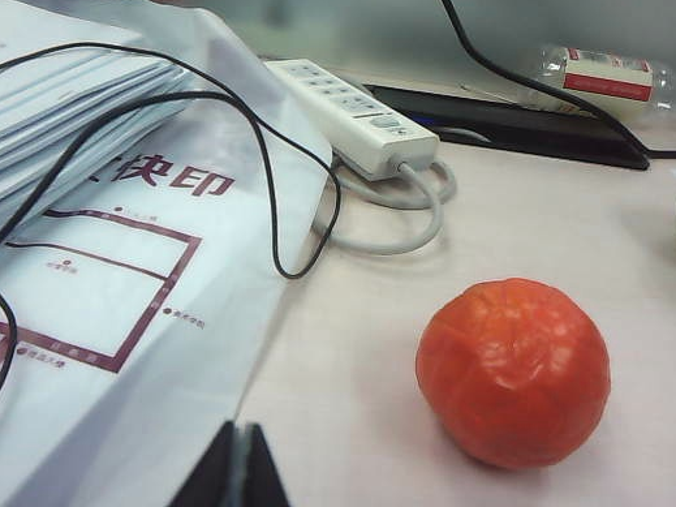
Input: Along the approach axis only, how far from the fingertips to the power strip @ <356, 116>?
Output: 37 centimeters
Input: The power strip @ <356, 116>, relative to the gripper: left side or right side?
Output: Right
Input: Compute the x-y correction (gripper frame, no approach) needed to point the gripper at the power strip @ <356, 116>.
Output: Right 5 centimeters and down 9 centimeters
